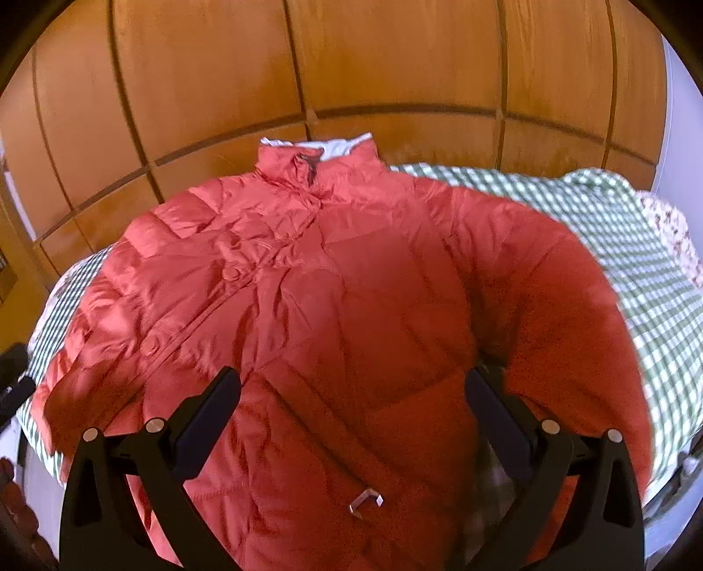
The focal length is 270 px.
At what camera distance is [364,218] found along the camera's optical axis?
30.4 centimetres

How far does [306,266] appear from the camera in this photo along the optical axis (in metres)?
0.25

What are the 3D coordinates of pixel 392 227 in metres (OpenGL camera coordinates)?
(0.048, 0.072, -0.278)

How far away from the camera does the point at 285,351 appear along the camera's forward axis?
0.19m

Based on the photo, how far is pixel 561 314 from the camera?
12.5cm

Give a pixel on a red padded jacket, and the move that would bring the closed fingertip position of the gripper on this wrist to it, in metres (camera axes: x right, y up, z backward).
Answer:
[334, 316], offset (-0.010, 0.020, -0.071)

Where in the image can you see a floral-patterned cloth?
(672, 233)

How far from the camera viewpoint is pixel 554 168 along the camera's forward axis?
505 millimetres

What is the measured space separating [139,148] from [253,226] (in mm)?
431

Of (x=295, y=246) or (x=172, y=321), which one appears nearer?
(x=172, y=321)

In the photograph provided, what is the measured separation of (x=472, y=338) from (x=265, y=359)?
0.15 meters

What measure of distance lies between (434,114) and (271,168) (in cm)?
34.1

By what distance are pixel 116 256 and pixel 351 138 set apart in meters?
0.47

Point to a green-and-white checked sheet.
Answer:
(650, 281)

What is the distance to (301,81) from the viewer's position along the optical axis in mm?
374

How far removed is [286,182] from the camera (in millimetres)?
393

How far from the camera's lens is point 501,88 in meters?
0.37

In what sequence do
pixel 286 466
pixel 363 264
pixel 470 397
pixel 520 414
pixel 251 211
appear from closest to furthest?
pixel 520 414 → pixel 470 397 → pixel 286 466 → pixel 363 264 → pixel 251 211

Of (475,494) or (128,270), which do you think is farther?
(128,270)

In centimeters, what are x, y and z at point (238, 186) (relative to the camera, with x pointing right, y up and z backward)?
(-18.1, 18.3, -40.4)
